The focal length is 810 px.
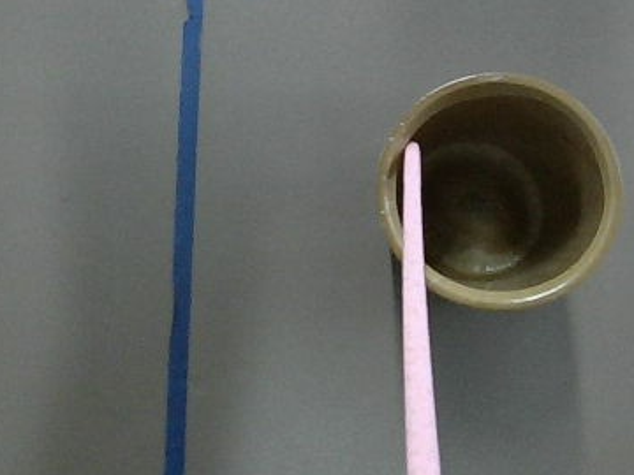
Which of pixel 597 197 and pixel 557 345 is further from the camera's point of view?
pixel 557 345

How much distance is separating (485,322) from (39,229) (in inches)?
9.04

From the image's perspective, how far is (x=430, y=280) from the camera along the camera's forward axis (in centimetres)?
30.0

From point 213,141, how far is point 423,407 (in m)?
0.272

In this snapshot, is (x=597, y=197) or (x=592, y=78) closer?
(x=597, y=197)

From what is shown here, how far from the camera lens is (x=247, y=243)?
0.415 meters

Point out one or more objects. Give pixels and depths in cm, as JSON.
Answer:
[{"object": "brown cup", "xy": [488, 208], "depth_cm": 37.9}, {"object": "chopstick", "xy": [418, 361], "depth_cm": 18.4}]

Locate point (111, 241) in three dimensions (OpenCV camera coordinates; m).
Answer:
(-0.104, 0.002, 0.420)

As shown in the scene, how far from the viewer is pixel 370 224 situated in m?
0.409

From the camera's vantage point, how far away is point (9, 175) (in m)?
0.425

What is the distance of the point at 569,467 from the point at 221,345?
180 millimetres

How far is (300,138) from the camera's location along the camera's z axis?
16.24 inches

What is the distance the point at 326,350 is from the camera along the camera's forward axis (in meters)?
0.411

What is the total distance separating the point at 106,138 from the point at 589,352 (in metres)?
0.265

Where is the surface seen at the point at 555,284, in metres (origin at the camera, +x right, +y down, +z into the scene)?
(0.084, 0.017, 0.287)

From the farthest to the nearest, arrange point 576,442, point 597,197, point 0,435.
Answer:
point 0,435, point 576,442, point 597,197

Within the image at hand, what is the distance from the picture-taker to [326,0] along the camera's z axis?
0.411m

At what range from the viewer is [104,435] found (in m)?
0.420
